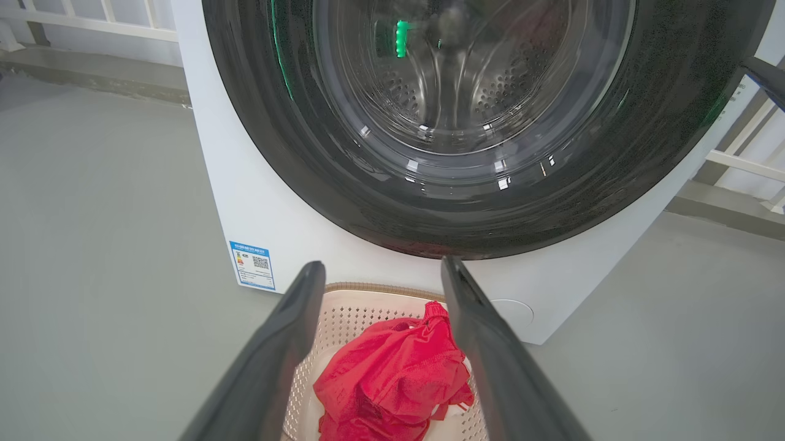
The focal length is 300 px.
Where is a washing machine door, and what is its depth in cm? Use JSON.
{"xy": [343, 154], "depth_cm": 33.4}
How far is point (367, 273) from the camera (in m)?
0.46
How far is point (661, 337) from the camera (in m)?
0.59
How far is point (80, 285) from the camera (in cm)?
48.7
